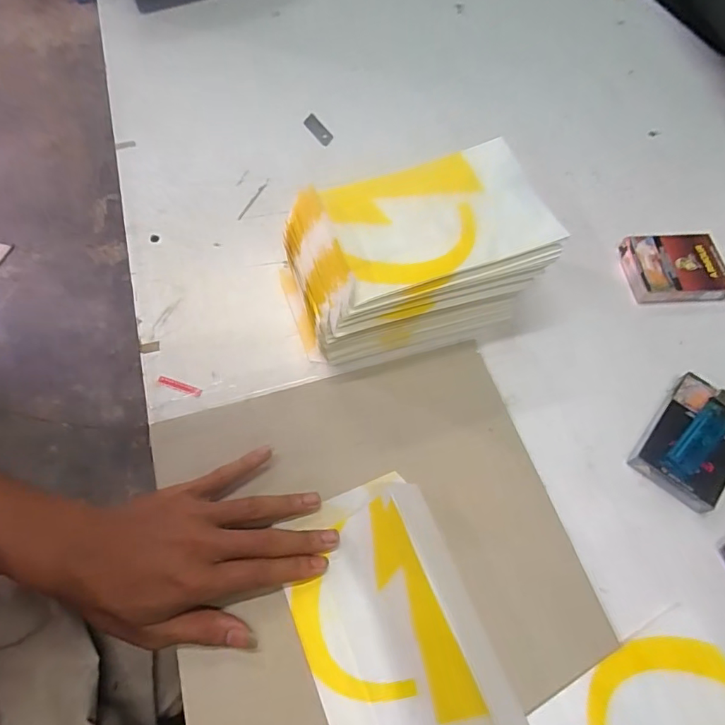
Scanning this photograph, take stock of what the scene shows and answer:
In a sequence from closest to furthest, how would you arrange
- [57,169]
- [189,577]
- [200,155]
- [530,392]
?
[189,577], [530,392], [200,155], [57,169]

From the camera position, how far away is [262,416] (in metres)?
0.409

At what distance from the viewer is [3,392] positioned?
3.991 ft

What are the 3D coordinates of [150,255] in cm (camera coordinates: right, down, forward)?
(-21.4, -10.8, 49.3)

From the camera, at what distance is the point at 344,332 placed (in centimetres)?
37.8

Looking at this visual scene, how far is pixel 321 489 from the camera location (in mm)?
380

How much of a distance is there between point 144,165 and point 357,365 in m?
0.361

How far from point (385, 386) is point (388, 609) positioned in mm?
172

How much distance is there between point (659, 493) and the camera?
1.261 feet

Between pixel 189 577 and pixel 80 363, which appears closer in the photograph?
pixel 189 577

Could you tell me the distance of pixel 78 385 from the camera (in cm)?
122.2

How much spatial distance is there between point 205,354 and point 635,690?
1.336 feet

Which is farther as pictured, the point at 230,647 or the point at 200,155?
the point at 200,155

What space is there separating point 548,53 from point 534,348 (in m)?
0.463

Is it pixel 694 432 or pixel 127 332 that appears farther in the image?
pixel 127 332

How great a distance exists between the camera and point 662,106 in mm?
596

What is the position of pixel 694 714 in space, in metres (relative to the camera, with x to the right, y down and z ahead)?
(0.213, 0.226, 0.314)

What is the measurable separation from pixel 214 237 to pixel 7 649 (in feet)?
1.292

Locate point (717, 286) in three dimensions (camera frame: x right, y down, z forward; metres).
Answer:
(0.330, -0.070, 0.460)

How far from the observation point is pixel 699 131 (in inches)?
22.74

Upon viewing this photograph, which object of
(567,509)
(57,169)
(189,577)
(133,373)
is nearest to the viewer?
(189,577)

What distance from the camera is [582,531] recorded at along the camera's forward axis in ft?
1.223

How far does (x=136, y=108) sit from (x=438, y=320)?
1.616 ft
